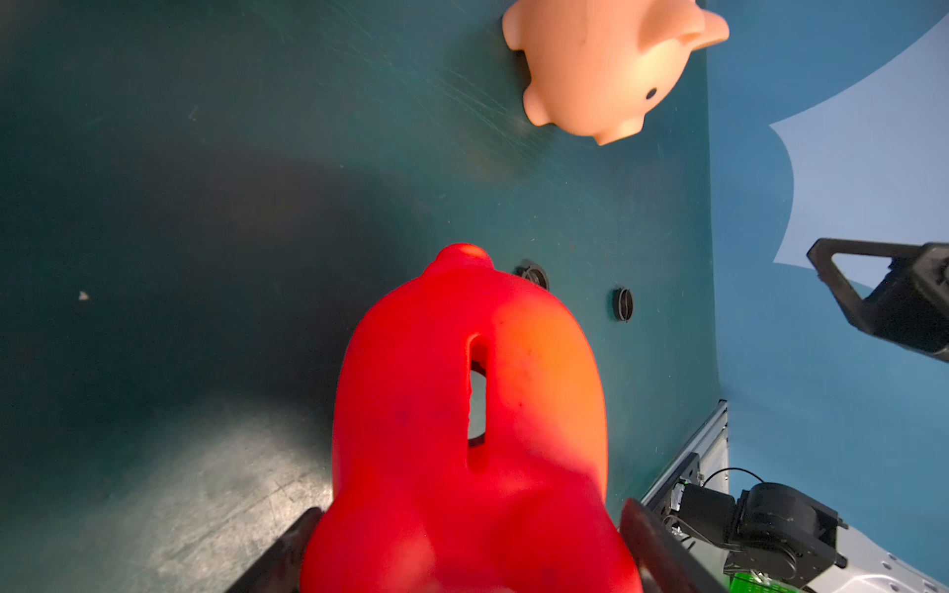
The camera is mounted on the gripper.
If the photo were rotated 180 degrees, would the pink pig at (x=608, y=52) be to the right or left of the red piggy bank at (x=452, y=513)?

Left.

To touch the pink pig at (x=608, y=52), would the camera have to travel farther than the red piggy bank at (x=452, y=513) is from it?

Yes.

Measuring in pixels up from the bottom edge of the photo, is the pink pig at (x=608, y=52) at a lesser height than the red piggy bank at (x=452, y=513)?

No.

Keeping the pink pig at (x=608, y=52) visible while masking the red piggy bank at (x=452, y=513), from which side of the image should a card slide in: left or right?

Left.

